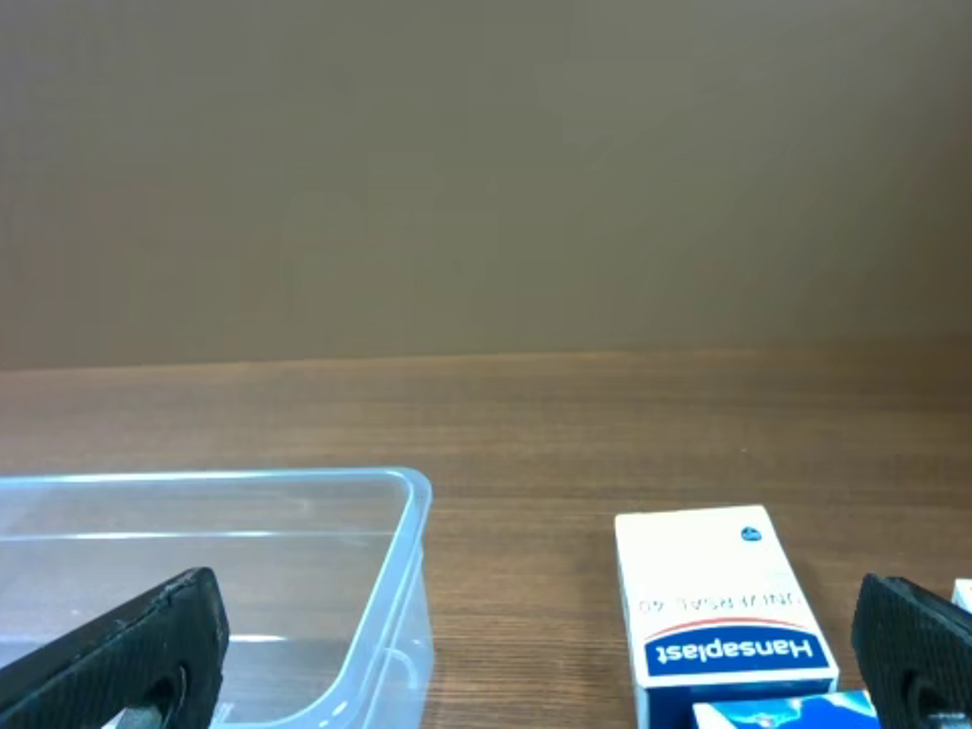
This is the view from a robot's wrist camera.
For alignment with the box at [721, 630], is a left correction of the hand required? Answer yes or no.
no
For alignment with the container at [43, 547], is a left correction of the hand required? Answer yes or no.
yes
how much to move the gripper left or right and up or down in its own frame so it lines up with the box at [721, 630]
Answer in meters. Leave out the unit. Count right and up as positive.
(0.069, -0.149)
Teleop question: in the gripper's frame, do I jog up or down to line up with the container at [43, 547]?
down
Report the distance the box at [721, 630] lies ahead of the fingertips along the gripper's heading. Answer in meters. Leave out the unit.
0.135
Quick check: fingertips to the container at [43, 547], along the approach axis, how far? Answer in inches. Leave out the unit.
7.0
